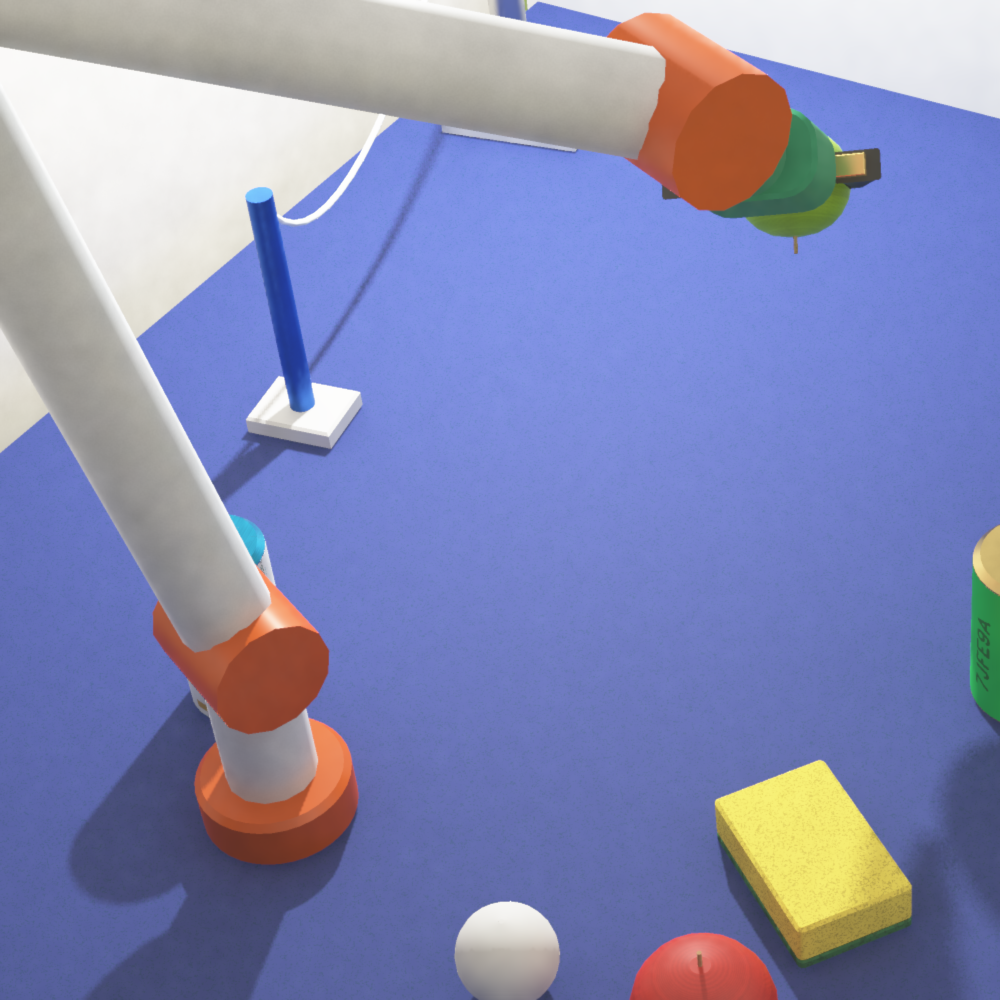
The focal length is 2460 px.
Need the closer of the spot at pixel 138,2 and the spot at pixel 806,770 to the camera.
The spot at pixel 138,2, I think.
What is the depth value of the ball @ 507,953?
1.30 meters from the camera.
Give the depth of the sponge @ 813,863 relative to the camera.
1.35 meters or so.
please estimate depth for the spot at pixel 595,568
Close to 1.59 meters.
What's the camera depth reading for the spot at pixel 212,96?
It's 1.90 meters away.
